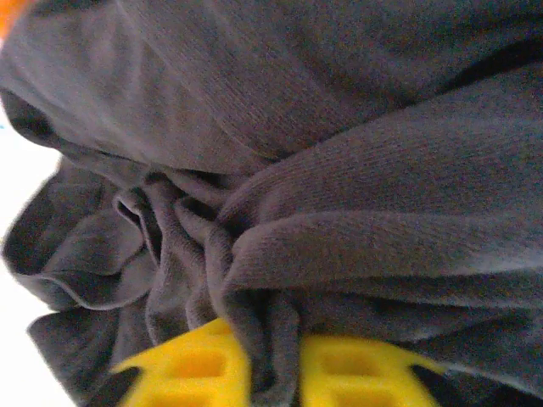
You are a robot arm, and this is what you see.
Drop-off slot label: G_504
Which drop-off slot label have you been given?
The drop-off slot label is G_504.
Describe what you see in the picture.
A close-up of crumpled dark grey fabric, pinched between two blurry yellow gripper fingers, with a bright white area on the left.
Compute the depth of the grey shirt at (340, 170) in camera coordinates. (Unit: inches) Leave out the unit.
3
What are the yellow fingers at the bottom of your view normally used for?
Gripping and holding things
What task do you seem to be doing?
I seem to be picking up or handling a piece of cloth.
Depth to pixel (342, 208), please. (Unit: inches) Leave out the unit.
3
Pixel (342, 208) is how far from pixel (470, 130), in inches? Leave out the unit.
1
